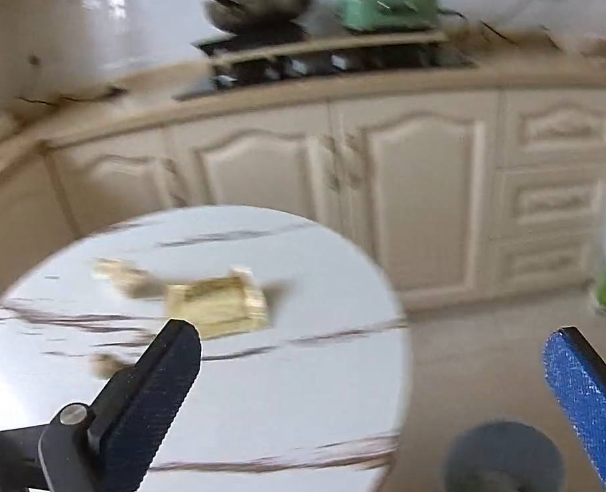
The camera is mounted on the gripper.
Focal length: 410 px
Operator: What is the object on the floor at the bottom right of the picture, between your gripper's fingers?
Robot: It is a round grey bin.
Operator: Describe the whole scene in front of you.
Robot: You are in a kitchen, with a round white marble-patterned table in front of you holding a yellowish wrapper and some smaller crumpled bits. Behind it are cream cabinets and a countertop with a black stove on it. A grey bin stands on the floor to the right of the table.
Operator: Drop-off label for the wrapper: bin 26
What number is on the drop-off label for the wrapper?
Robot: Bin 26
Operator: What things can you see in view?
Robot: Table, yellowish wrapper, small scraps, cabinets, drawers, countertop, stove, bin
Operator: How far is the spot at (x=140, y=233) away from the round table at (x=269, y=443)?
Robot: About 390 mm.
